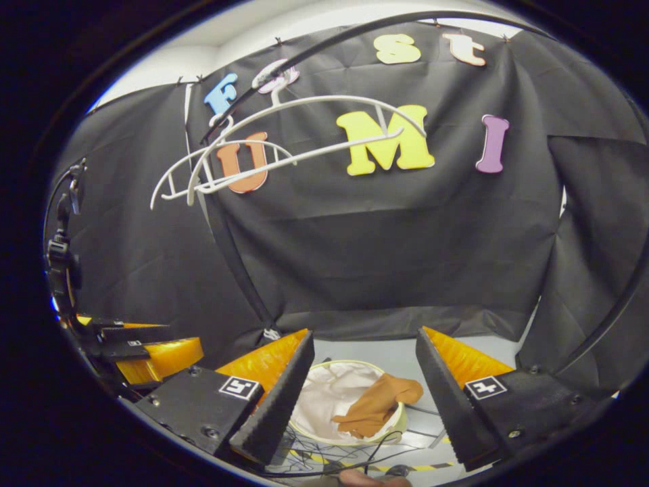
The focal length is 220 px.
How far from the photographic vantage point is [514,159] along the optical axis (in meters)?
0.571

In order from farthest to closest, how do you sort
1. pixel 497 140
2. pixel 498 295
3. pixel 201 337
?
pixel 201 337 > pixel 498 295 > pixel 497 140

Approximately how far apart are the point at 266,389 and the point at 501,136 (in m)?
1.035

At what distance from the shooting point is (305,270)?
106.5cm

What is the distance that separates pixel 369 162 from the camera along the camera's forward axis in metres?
0.771

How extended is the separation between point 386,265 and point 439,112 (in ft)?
2.610

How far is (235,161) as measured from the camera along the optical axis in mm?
933

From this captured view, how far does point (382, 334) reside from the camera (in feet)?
3.695

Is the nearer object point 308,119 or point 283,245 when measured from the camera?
point 308,119

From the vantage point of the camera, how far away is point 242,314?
119.0 centimetres

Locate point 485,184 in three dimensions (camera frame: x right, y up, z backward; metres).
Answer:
(0.640, 0.284, -0.676)

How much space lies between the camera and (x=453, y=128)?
24.37 inches

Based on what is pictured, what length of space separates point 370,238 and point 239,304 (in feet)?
2.853

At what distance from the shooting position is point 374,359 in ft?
3.396

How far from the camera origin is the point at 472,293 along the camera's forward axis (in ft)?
2.981

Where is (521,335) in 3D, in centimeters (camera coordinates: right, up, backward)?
(104.2, -57.9, -70.4)

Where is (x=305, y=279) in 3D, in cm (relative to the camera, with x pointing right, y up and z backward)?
(-10.3, -21.0, -110.3)

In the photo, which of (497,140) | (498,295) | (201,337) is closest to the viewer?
(497,140)

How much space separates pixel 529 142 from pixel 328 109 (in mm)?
872

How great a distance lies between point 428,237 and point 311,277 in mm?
604

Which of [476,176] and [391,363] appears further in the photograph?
[391,363]

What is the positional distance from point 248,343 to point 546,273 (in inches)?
68.31
